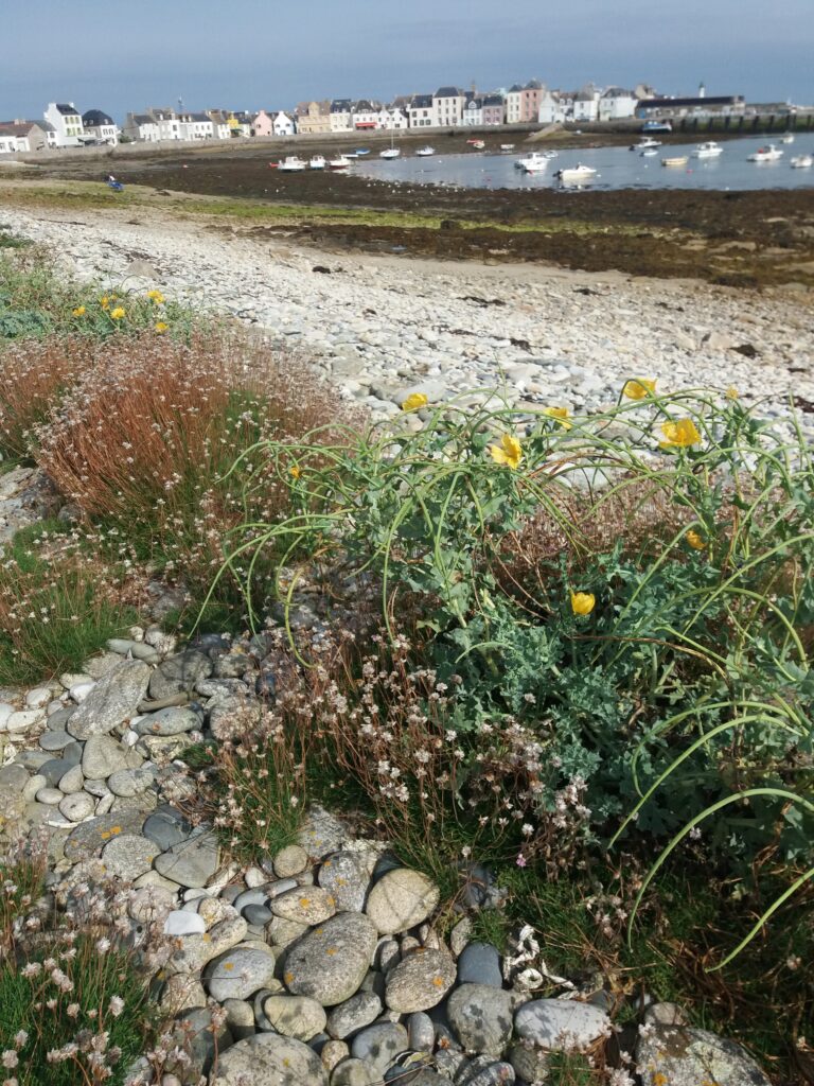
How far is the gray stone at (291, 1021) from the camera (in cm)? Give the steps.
Endpoints: (263, 1005), (325, 1026)
True span ≈ 17.1 cm
Apparent span = √((325 - 263)² + (1026 - 1005)²) = 65 px
Focal length ≈ 800 px
Distance = focal length × true span / apparent span = 800 × 17.1 / 65 = 210.5 cm
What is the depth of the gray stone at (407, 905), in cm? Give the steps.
Endpoints: (366, 901), (438, 901)
True span ≈ 21.6 cm
Apparent span = 438 - 366 = 72 px
Distance = focal length × true span / apparent span = 800 × 21.6 / 72 = 240.0 cm
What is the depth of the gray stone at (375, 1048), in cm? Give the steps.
Endpoints: (399, 1023), (363, 1062)
True span ≈ 13.3 cm
Apparent span = √((399 - 363)² + (1062 - 1023)²) = 53 px
Distance = focal length × true span / apparent span = 800 × 13.3 / 53 = 200.8 cm
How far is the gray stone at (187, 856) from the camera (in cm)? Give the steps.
Endpoints: (154, 861), (219, 860)
True span ≈ 20.6 cm
Apparent span = √((219 - 154)² + (861 - 860)²) = 65 px
Distance = focal length × true span / apparent span = 800 × 20.6 / 65 = 253.5 cm
